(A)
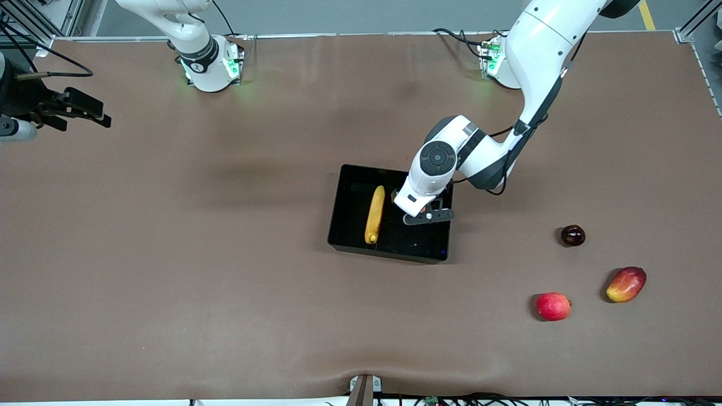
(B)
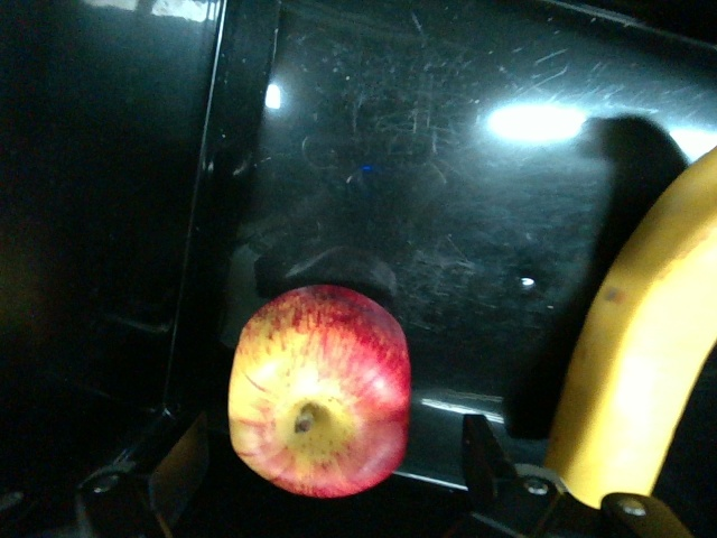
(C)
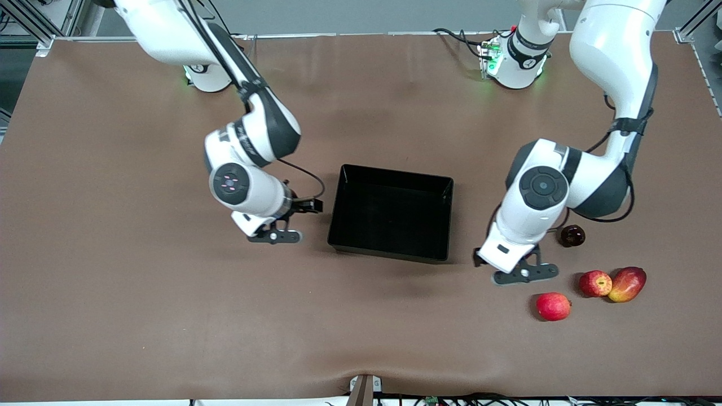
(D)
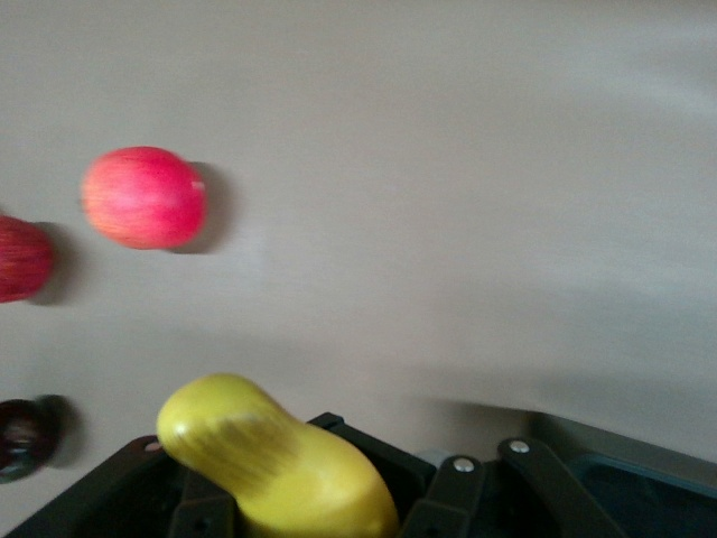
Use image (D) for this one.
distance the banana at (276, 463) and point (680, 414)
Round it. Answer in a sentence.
The distance is about 33cm.
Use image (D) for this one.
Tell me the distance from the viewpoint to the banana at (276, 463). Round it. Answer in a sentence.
The banana at (276, 463) sits about 9cm away.
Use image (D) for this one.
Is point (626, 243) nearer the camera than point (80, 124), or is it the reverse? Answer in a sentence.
The closer one is point (626, 243).
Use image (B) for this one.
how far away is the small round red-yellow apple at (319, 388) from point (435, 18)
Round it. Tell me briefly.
Straight line: 14cm.
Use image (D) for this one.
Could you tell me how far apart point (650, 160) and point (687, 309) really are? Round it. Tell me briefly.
11cm
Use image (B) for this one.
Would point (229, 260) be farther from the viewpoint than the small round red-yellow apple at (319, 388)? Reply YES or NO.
YES
